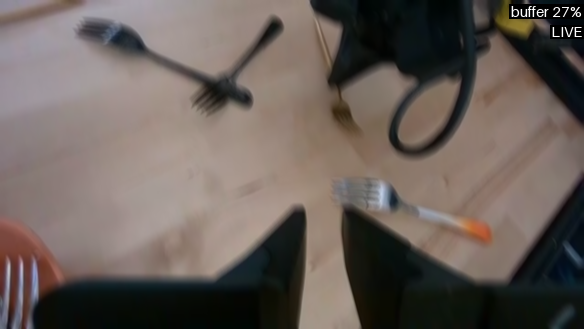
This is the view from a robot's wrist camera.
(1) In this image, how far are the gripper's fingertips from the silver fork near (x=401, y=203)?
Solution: 21 cm
